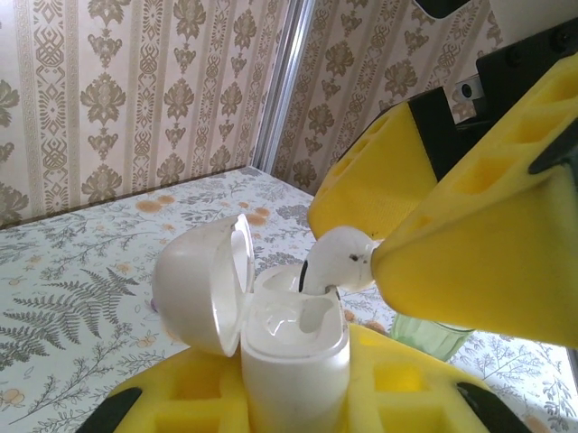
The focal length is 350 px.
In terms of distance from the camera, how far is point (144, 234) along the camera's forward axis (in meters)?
0.513

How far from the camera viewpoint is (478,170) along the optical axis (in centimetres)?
7.1

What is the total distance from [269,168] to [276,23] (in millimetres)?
333

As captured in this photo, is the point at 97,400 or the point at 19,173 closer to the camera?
the point at 97,400

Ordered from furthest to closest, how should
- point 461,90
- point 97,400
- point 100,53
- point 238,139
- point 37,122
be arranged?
1. point 238,139
2. point 100,53
3. point 37,122
4. point 97,400
5. point 461,90

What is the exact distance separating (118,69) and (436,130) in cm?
49.8

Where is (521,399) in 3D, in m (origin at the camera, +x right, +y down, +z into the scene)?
(0.281, 0.223, 0.426)

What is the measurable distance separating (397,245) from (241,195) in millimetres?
657

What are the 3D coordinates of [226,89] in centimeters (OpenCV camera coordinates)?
(-13.2, -25.6, 70.3)

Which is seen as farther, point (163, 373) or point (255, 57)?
point (255, 57)

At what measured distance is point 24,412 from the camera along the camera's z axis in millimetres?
272

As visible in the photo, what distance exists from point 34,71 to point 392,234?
0.501 meters

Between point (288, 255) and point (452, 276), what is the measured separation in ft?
1.656

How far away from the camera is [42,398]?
0.284 meters

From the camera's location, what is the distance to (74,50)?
0.438 metres

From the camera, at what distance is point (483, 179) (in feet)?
0.232

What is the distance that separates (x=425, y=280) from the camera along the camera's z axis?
2.72 inches

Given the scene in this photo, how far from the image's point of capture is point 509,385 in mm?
441

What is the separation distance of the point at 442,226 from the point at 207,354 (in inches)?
2.05

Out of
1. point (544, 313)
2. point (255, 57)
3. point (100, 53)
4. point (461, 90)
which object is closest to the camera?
point (544, 313)

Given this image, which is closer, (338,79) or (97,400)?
(97,400)

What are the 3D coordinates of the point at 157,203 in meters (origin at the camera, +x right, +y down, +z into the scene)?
(-0.230, -0.023, 0.601)

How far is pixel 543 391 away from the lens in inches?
17.59
